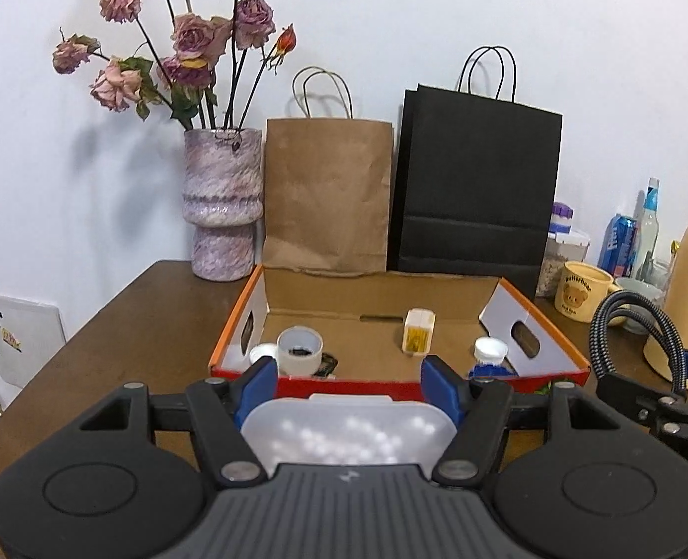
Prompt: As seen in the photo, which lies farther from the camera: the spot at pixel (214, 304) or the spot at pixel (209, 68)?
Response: Comparing the spot at pixel (209, 68) and the spot at pixel (214, 304), the more distant object is the spot at pixel (214, 304).

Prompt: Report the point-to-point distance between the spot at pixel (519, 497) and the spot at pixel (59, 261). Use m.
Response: From the spot at pixel (519, 497) to the spot at pixel (59, 261) it is 0.935 m.

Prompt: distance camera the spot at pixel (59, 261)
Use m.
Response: The spot at pixel (59, 261) sits 0.676 m from the camera.

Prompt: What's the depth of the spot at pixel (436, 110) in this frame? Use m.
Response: From the viewpoint of this photo, the spot at pixel (436, 110) is 0.490 m away.

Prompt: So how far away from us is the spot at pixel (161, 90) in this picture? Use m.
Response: The picture puts the spot at pixel (161, 90) at a depth of 0.482 m.

